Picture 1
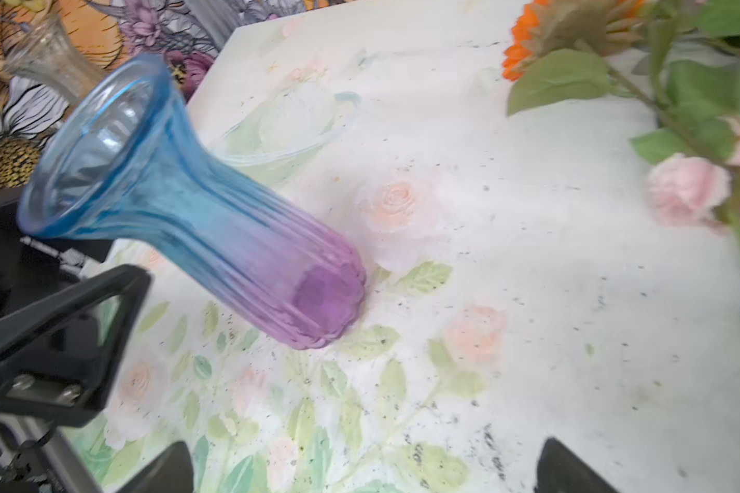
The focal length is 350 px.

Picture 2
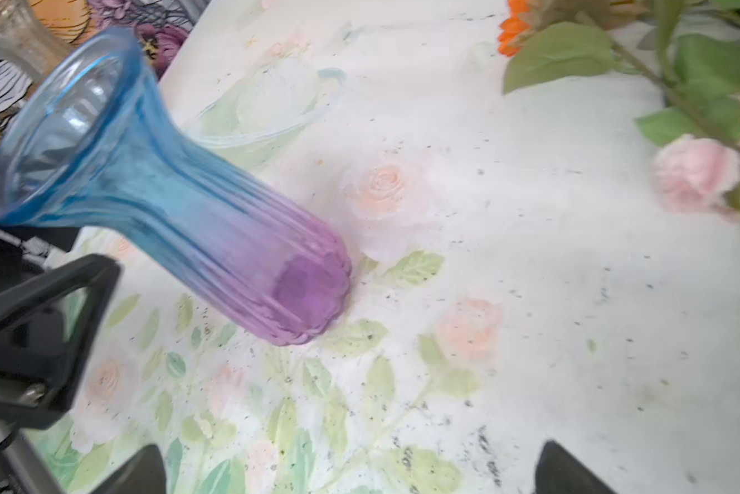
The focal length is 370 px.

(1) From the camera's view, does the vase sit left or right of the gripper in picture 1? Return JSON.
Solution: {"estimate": "left"}
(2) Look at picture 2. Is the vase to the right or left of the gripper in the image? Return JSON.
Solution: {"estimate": "left"}
